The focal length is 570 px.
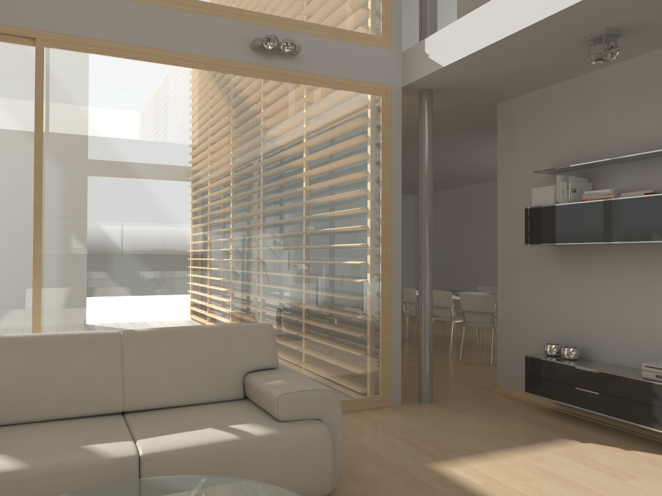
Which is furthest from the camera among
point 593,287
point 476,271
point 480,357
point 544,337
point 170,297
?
point 476,271

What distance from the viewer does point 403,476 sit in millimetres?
3260

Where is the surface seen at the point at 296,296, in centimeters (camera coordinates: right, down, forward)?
(-27, 38, 444)

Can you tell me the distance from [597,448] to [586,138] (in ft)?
7.60

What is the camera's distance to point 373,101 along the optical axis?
15.6 feet

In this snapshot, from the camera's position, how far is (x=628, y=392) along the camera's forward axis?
382 centimetres

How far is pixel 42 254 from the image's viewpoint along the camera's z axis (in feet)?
12.1

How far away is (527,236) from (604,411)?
4.70 ft

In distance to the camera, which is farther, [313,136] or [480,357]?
[480,357]

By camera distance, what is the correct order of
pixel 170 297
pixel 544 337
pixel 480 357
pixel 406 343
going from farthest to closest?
1. pixel 406 343
2. pixel 480 357
3. pixel 544 337
4. pixel 170 297

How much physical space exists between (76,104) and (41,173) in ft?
1.68

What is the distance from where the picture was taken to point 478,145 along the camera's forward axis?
7.43m

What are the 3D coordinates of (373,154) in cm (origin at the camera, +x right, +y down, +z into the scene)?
(35, -78, 476)

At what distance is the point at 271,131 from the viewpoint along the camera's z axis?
4368 millimetres

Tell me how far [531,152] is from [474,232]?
653 centimetres

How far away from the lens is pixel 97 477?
2345 mm

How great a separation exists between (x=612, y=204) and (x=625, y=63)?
111 cm

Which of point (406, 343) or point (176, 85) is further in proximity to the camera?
point (406, 343)

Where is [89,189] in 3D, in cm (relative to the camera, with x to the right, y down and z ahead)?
(-160, -39, 380)

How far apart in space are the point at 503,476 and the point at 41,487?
7.83 feet

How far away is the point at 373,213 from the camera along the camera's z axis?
4755 mm

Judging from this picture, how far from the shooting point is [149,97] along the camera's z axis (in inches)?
157

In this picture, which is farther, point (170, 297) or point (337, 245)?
point (337, 245)
